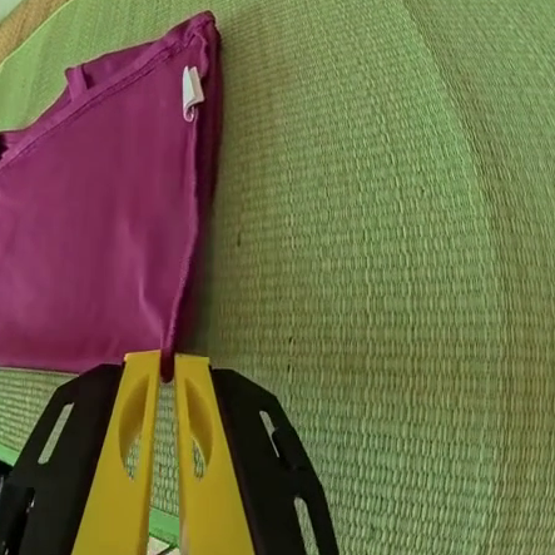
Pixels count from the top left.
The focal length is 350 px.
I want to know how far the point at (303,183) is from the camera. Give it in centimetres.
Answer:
About 20.3 centimetres from the camera.
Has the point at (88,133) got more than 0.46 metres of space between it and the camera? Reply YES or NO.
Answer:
NO
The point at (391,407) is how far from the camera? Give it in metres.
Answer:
Roughly 0.153 metres from the viewpoint.
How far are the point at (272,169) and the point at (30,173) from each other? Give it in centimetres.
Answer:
28.5 centimetres
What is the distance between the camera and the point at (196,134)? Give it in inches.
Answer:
8.6 inches or so.
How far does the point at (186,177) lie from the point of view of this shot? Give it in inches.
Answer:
About 8.7 inches.
